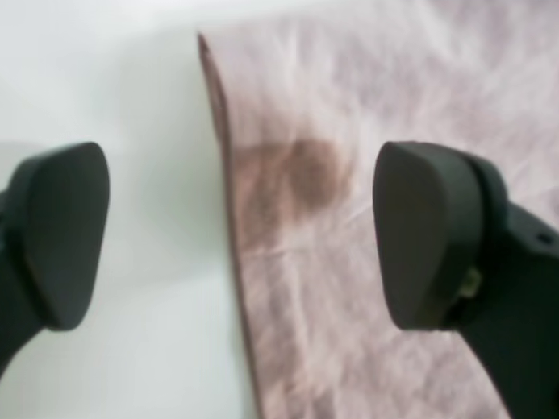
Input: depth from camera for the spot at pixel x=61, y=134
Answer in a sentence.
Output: I'd say 11.4 cm.
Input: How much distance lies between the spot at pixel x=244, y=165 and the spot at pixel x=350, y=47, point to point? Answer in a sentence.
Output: It's about 4.5 cm.
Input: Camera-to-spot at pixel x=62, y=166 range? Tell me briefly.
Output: Somewhere near 7.9 cm.
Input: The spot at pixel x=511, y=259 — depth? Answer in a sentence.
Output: That's 7.3 cm.
